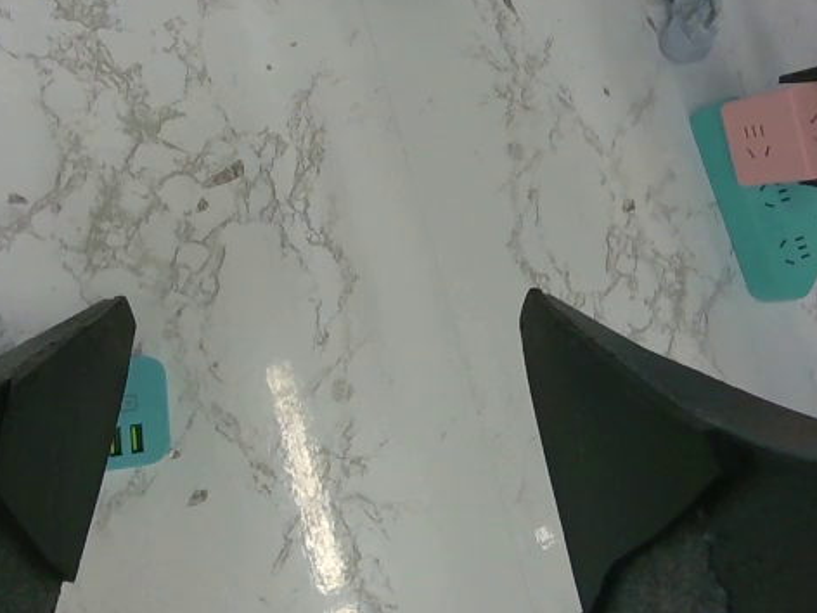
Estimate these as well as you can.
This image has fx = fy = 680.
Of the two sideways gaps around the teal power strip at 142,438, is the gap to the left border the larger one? no
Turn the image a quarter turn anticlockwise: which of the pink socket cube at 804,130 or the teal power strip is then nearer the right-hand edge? the teal power strip
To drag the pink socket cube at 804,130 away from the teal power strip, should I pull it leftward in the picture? no
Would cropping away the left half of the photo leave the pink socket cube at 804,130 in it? yes
